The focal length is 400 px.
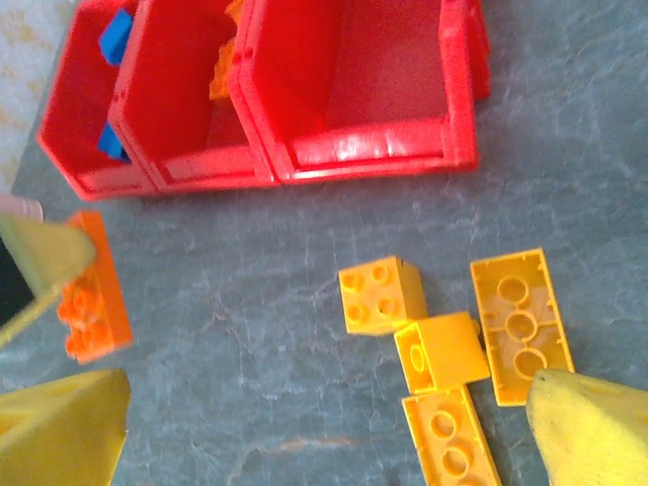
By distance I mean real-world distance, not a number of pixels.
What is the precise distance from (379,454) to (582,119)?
20.3cm

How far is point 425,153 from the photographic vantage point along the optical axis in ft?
0.657

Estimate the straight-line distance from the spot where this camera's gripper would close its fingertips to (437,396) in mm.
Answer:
120

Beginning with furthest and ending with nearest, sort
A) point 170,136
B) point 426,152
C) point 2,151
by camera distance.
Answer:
point 2,151
point 170,136
point 426,152

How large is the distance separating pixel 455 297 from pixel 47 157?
54.6 centimetres

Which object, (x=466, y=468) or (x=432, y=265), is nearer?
(x=466, y=468)

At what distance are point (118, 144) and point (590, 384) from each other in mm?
361

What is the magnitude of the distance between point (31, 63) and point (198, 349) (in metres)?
0.615

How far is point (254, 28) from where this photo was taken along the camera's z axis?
222 mm

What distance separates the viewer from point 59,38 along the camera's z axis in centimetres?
65.2

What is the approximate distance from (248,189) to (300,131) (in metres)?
0.078

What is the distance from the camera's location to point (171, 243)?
1.114 ft

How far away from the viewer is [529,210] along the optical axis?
202 mm

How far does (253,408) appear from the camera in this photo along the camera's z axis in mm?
258

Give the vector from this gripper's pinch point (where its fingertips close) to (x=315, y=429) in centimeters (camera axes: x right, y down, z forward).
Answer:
(-0.8, 7.7, 13.9)

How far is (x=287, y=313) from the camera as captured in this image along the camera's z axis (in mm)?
262

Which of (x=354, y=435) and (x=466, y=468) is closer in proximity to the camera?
(x=466, y=468)

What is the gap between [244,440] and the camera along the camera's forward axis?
0.256 meters

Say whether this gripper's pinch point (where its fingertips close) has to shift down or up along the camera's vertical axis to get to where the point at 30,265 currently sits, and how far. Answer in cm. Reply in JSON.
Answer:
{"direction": "up", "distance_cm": 2.6}

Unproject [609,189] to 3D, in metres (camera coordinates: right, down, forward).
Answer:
(0.133, -0.024, 0.186)

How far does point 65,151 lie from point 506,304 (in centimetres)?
38.2

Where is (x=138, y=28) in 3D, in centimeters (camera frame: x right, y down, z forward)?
(-14.3, -15.9, 29.5)

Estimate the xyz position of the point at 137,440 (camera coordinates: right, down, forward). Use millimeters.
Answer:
(-149, 157, 305)

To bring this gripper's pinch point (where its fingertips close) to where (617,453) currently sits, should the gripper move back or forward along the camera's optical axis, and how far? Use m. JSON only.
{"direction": "back", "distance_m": 0.027}

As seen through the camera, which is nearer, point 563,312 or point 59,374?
point 563,312

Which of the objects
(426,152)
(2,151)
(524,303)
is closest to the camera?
(524,303)

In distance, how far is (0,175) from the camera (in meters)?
0.593
